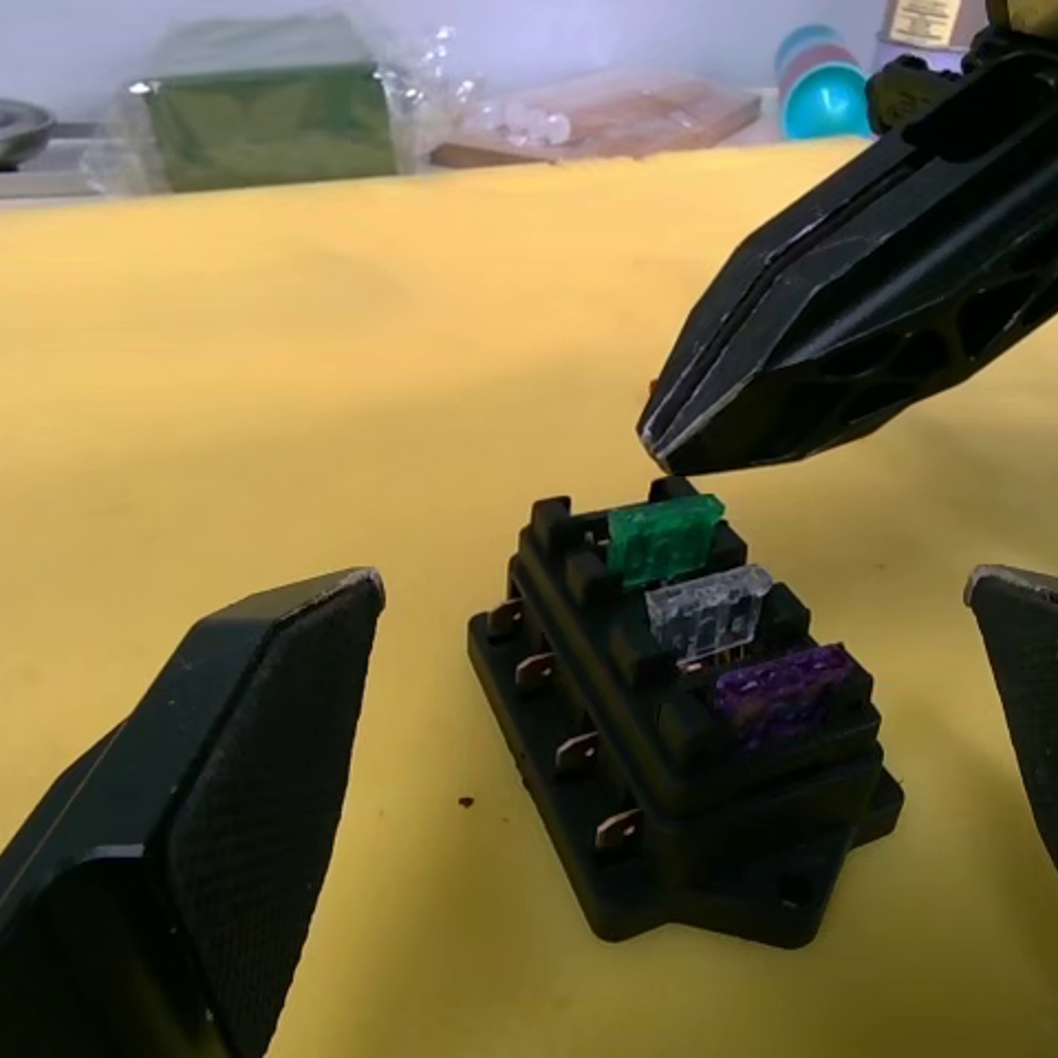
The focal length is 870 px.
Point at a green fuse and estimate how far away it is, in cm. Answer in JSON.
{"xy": [657, 538], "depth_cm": 12.8}
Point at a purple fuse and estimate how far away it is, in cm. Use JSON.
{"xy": [770, 699], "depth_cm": 10.9}
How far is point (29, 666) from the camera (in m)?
0.15
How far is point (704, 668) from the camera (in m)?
0.12
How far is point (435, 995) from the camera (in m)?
0.11
